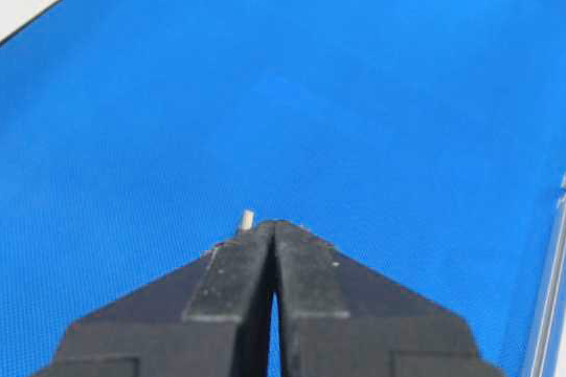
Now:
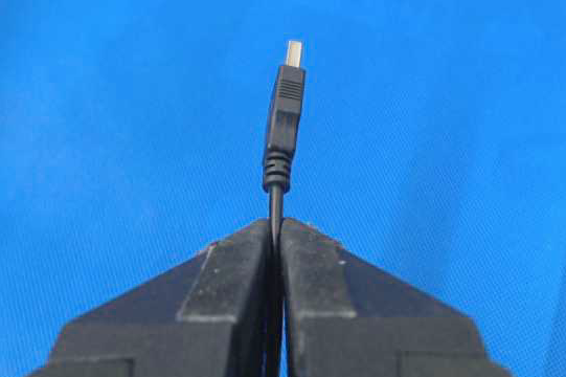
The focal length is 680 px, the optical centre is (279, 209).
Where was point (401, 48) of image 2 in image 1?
[371, 157]
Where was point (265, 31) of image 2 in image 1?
[251, 122]
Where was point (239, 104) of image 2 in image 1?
[219, 178]
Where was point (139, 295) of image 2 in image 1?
on the gripper
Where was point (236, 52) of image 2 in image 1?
[223, 134]
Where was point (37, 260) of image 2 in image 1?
[3, 284]
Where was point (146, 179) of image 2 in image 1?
[123, 229]
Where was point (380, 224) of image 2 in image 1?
hidden
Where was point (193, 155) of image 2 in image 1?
[170, 215]
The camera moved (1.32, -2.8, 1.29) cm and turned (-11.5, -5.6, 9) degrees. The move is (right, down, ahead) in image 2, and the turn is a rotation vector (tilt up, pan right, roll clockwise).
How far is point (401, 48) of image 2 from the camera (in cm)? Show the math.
In image 1: (371, 157)
Lens distortion: small
Without the rotation = (371, 157) rotated by (11.5, 5.6, -9) degrees = (424, -6)
Parallax in y = -6 − 48 = -54 px
Pixels from centre = -6 − 209 = -215 px
Depth = (focal length × move down − pixels from centre × move ahead) / parallax = (680 × (-2.8) − (-215) × 1.29) / (-54) = (-1904 − (-277.35)) / (-54) = -1626.65 / (-54) = 30.1 cm
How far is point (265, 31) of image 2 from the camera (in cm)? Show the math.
In image 1: (251, 122)
Lens distortion: small
Without the rotation = (251, 122) rotated by (11.5, 5.6, -9) degrees = (293, -21)
Parallax in y = -21 − 31 = -52 px
Pixels from centre = -21 − 209 = -230 px
Depth = (focal length × move down − pixels from centre × move ahead) / parallax = (680 × (-2.8) − (-230) × 1.29) / (-52) = (-1904 − (-296.7)) / (-52) = -1607.3 / (-52) = 30.9 cm
